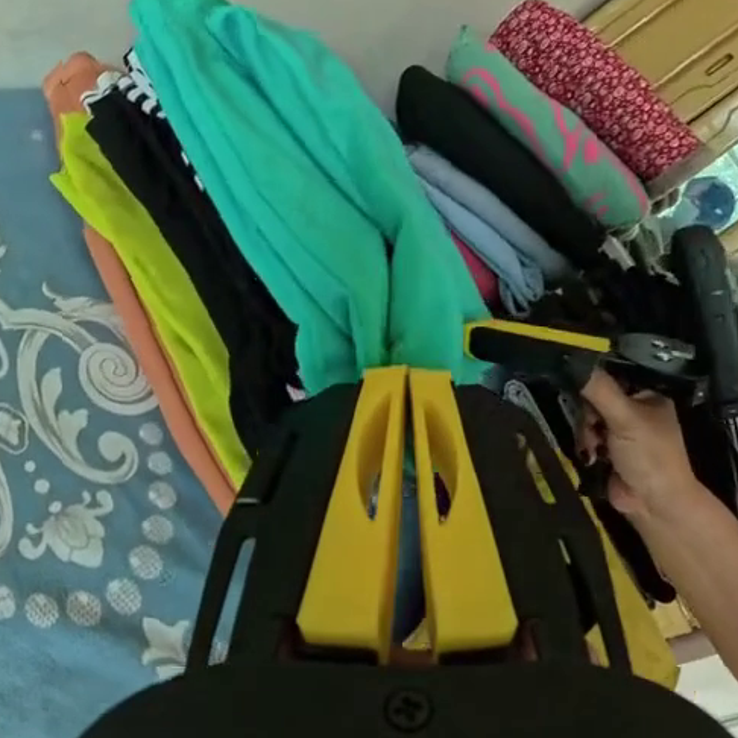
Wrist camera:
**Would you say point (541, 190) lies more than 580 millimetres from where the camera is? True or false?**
true

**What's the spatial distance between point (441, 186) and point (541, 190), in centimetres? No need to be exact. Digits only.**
21

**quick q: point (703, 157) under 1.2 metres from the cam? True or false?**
true

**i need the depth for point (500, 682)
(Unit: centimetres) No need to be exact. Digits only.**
5

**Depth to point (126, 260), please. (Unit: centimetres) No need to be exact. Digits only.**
32

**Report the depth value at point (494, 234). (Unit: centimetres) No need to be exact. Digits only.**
82

